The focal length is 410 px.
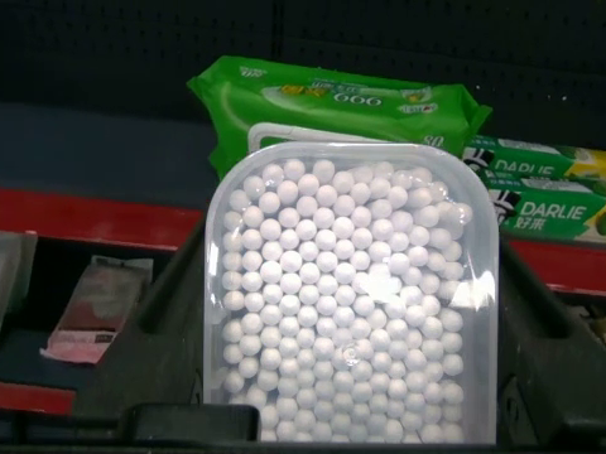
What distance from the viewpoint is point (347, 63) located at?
0.56 m

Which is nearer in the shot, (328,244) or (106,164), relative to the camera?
(328,244)

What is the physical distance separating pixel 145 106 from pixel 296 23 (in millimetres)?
253

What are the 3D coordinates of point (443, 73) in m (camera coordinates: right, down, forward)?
(0.192, -0.209, 0.564)

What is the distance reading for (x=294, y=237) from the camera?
98 millimetres

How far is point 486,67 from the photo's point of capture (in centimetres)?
55.7

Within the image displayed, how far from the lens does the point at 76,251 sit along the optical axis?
81.9 centimetres

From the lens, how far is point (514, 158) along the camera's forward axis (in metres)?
0.39

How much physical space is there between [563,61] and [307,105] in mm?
449

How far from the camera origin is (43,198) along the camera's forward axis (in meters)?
0.36

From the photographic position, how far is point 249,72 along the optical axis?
32.2cm

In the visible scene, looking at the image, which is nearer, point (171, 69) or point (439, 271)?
point (439, 271)

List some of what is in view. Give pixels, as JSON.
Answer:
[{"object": "clear box", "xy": [352, 329]}]

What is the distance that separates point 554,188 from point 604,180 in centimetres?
6.3

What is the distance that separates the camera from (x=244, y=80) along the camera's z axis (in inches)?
12.28

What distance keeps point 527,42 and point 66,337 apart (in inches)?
32.06

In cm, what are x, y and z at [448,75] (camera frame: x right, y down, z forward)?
(19.9, -20.7, 56.3)

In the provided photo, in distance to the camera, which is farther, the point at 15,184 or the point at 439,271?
the point at 15,184
